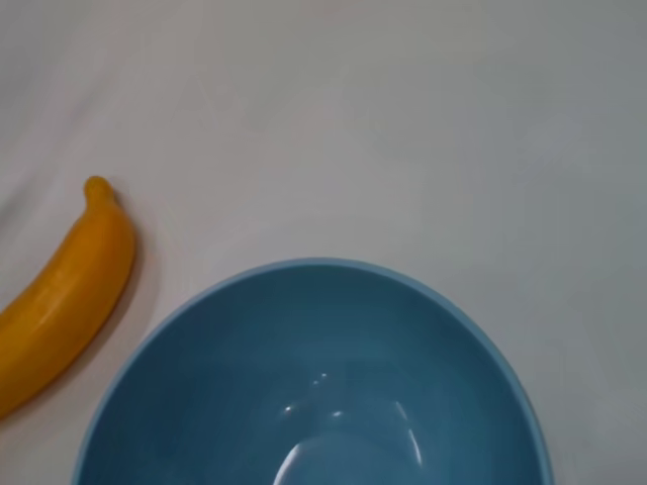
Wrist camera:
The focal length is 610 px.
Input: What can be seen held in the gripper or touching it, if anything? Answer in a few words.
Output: Nothing; no gripper is visible.
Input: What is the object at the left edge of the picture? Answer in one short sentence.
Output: It is a yellow banana, possibly a toy one.
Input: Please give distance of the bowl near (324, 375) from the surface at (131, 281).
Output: about 13.2cm
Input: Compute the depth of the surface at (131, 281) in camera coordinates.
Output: about 32.8cm
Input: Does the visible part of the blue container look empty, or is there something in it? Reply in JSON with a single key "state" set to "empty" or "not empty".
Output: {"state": "empty"}
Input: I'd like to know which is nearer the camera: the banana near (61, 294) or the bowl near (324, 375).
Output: the bowl
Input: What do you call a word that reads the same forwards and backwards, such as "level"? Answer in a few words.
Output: A palindrome.
